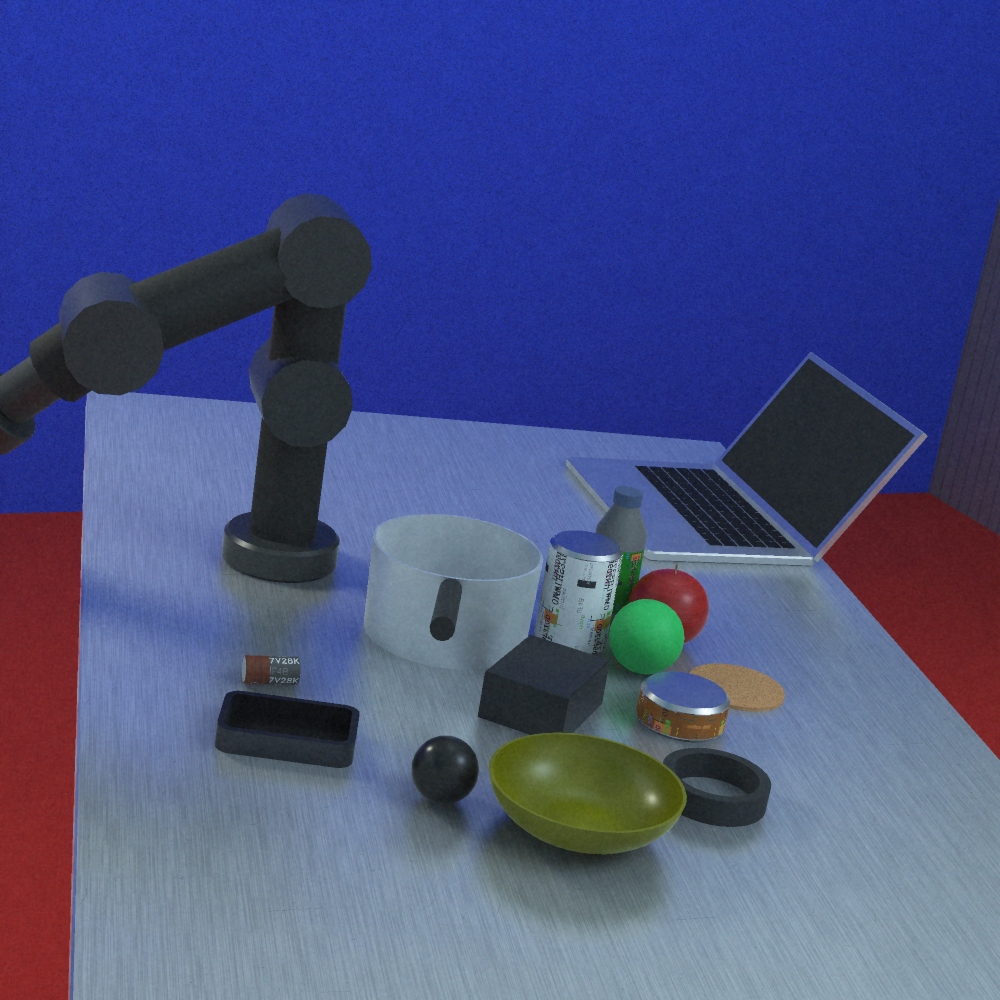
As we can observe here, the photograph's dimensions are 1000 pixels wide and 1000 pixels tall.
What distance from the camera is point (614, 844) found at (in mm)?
1500

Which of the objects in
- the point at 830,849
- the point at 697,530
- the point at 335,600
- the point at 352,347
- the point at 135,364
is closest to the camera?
the point at 830,849

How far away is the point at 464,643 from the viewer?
1.824 metres

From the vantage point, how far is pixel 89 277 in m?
1.830

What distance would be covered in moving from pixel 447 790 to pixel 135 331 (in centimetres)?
53.6

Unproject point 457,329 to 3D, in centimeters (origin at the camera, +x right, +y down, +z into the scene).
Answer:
(-9.8, -39.4, 438.3)

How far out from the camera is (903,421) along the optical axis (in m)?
2.261

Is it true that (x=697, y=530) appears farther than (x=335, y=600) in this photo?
Yes

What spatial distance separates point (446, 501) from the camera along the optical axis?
2.267m

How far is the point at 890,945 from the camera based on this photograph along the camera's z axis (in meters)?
1.482

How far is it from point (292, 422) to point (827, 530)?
2.287ft

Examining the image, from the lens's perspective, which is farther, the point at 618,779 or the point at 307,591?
the point at 307,591

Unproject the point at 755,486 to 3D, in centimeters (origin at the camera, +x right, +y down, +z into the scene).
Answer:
(32.5, -1.7, 241.9)

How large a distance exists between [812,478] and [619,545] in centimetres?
46.4

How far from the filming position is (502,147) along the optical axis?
13.971ft

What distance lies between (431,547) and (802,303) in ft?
9.808

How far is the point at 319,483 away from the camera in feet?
6.479
